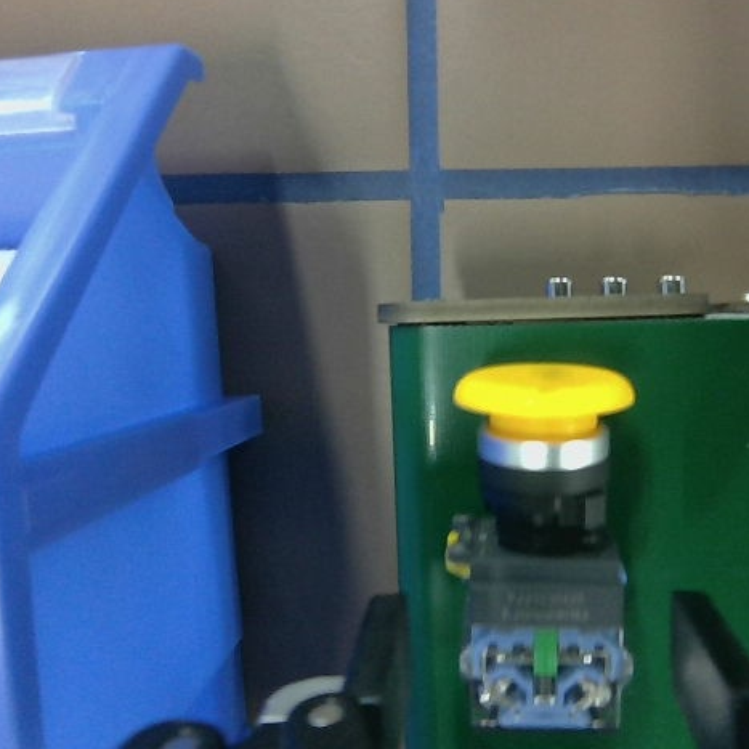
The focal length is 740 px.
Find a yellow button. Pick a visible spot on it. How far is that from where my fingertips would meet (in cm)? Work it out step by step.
Where the fingertips would meet: at (536, 633), depth ≈ 16.0 cm
Yellow button: at (544, 400), depth ≈ 16.6 cm
Ahead = object depth - fingertip depth = 16.6 - 16.0 = 0.6 cm
Right of the fingertips ≈ 0.2 cm
Down from the fingertips ≈ -5.0 cm
Distance = √(ahead² + right² + down²) = √(0.6² + 0.2² + (-5.0)²) = 5.0 cm
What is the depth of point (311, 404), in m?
0.253
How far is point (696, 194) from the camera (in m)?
0.246
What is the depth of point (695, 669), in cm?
13.6
